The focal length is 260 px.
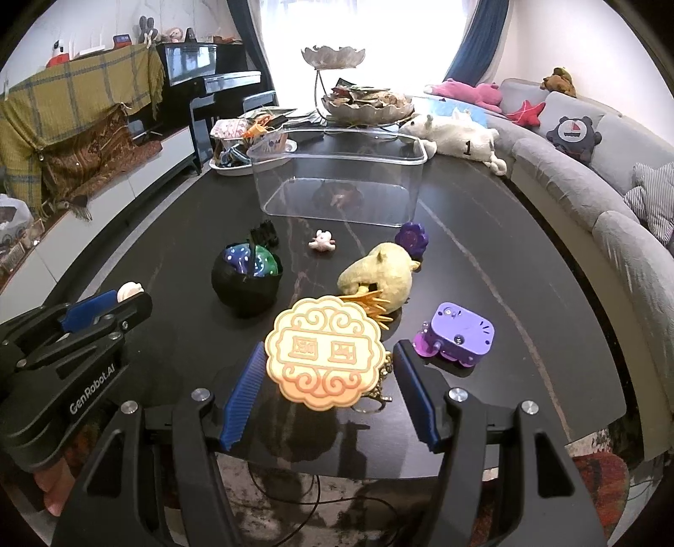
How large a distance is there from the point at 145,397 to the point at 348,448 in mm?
177

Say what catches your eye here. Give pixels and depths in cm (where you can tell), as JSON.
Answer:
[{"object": "round orange mooncake-shaped disc", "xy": [327, 351], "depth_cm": 11.6}, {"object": "purple flower", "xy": [413, 239], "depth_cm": 27.1}, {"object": "black toy", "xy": [266, 234], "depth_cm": 29.6}, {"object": "white plush", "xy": [459, 137], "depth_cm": 52.3}, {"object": "clear plastic bin", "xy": [339, 181]}, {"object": "purple box toy", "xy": [457, 335], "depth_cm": 17.9}]

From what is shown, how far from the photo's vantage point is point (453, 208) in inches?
14.51

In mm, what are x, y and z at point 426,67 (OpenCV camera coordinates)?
(1011, -2168, 1931)

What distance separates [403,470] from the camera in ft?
0.433

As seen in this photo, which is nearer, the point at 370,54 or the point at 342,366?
the point at 342,366

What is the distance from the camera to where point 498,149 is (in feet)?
3.767

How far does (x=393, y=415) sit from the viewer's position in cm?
16.3

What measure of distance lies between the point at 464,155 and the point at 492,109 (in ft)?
6.515

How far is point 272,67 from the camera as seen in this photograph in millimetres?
2070

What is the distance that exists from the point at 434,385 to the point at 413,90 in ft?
9.341

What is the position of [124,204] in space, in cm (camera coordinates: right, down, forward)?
(-107.4, -36.6, 100.5)

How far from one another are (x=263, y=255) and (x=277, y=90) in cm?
288.5

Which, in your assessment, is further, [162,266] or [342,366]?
[162,266]

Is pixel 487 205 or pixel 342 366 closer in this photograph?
pixel 342 366

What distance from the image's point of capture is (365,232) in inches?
12.74

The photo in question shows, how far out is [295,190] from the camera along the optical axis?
32.4 centimetres

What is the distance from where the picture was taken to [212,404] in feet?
0.232
